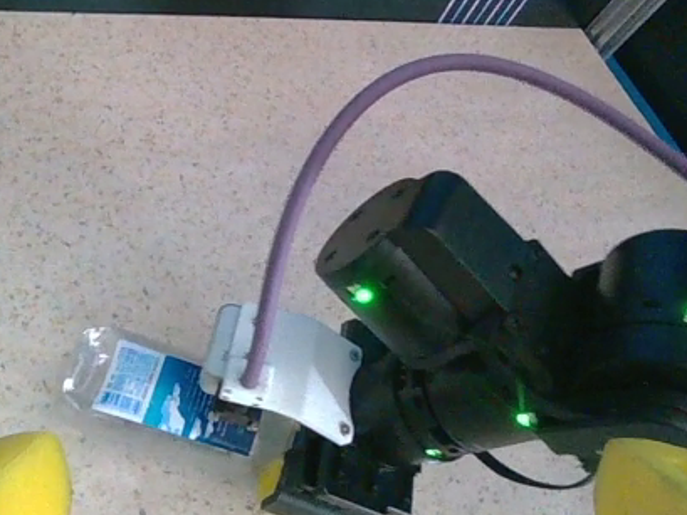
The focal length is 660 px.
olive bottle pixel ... No olive bottle in view
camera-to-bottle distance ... 35.6 centimeters
